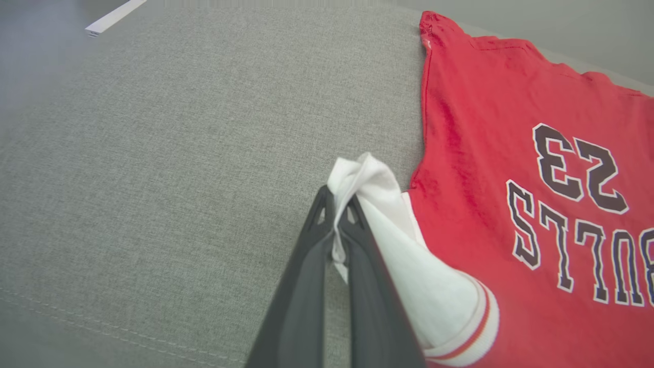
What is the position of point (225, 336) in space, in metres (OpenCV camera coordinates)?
(-0.061, 0.097, 0.146)

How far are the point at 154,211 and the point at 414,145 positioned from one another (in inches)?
8.27

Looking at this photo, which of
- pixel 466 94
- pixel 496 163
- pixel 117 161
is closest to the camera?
pixel 117 161

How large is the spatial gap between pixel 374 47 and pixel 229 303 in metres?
0.29

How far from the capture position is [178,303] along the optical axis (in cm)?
15.1

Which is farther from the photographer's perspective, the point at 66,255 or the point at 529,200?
the point at 529,200

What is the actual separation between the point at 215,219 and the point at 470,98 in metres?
0.27

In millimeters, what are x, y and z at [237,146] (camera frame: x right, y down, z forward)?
(-72, -22, 200)

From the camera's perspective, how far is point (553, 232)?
193 millimetres

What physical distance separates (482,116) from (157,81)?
315 mm

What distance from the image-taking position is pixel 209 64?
0.806ft

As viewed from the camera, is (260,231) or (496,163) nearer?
(260,231)

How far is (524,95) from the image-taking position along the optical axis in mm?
274

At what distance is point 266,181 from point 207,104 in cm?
9.5

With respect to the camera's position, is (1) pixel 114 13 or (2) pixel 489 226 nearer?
(2) pixel 489 226

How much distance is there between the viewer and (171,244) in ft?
0.54

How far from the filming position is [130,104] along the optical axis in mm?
211

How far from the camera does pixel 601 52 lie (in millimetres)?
515

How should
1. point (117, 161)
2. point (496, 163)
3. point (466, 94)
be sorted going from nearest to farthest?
point (117, 161) → point (496, 163) → point (466, 94)

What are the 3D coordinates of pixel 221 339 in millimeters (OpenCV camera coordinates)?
(-63, 99, 145)

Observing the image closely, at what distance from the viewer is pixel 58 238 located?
6.20 inches

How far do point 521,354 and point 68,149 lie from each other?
1.177 ft

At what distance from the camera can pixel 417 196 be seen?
0.19m
